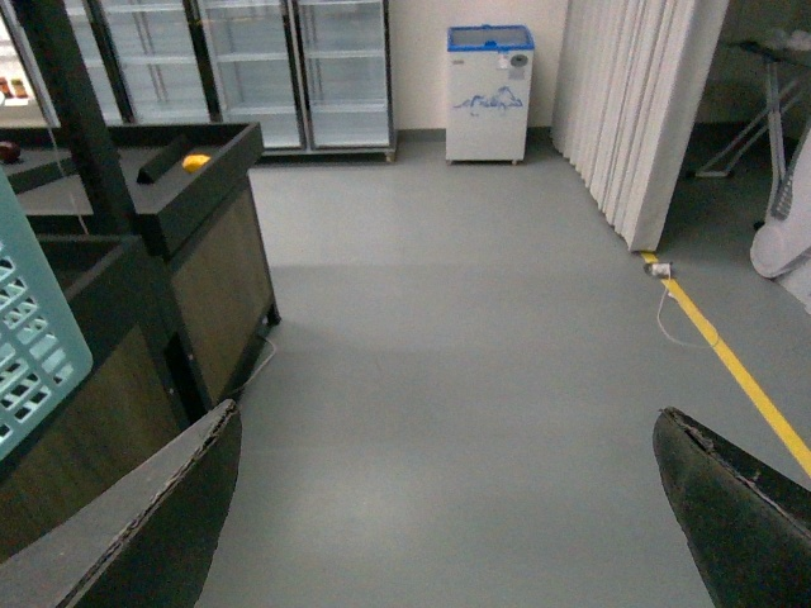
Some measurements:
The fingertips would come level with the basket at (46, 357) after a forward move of 20.6 cm.
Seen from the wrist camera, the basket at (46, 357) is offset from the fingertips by 25.7 cm to the left.
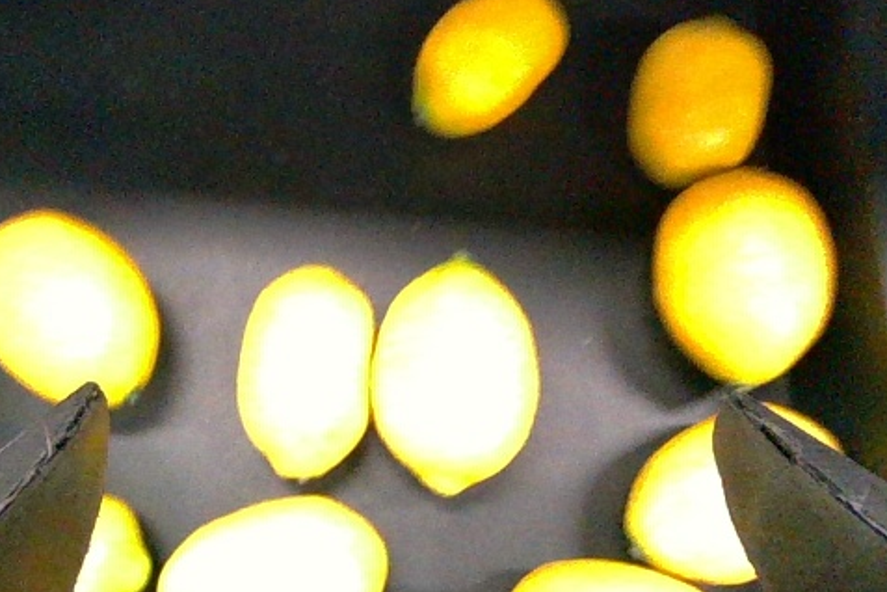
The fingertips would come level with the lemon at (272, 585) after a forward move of 7.7 cm.
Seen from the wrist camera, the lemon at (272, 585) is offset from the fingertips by 3.3 cm to the left.
